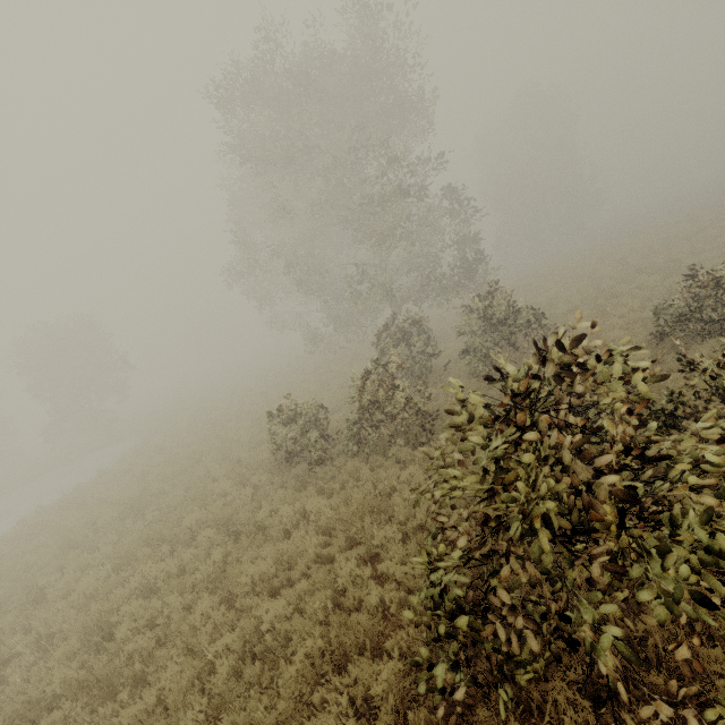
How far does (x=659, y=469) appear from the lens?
5656 millimetres

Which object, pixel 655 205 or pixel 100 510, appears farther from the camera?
pixel 655 205

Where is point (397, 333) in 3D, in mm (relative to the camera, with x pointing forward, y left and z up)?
(14750, -1406, 1175)

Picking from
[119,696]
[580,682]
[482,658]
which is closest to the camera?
[580,682]

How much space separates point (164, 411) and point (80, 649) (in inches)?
1106

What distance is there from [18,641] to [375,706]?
8902 mm

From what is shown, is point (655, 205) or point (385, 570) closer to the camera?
point (385, 570)

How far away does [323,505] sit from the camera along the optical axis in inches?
328

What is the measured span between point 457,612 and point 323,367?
2279 cm

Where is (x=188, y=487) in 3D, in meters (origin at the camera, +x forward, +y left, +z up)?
(13.64, 6.54, -4.71)

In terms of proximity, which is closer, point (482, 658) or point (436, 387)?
point (482, 658)

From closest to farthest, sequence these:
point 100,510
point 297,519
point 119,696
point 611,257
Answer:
point 119,696, point 297,519, point 100,510, point 611,257

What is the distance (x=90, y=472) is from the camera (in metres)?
23.5

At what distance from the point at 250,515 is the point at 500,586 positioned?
23.8 ft

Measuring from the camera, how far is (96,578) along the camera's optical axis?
9.59 meters

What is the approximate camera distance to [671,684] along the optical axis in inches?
123

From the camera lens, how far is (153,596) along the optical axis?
25.5 feet

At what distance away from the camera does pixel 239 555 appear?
807cm

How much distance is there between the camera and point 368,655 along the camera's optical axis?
4.88m
